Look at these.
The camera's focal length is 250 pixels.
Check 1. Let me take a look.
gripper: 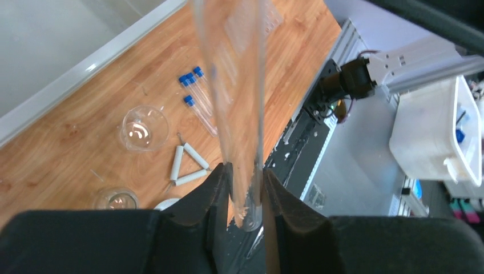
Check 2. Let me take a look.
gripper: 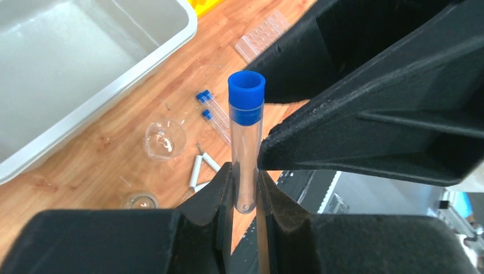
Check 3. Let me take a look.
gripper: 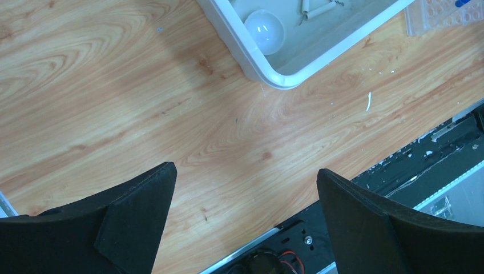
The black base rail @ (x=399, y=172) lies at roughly 460 millimetres from the camera.
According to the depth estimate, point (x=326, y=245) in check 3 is 434 millimetres from the camera.
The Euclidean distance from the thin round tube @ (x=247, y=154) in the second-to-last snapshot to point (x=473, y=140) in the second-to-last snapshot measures 83 millimetres.
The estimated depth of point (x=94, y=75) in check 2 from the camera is 373 millimetres.
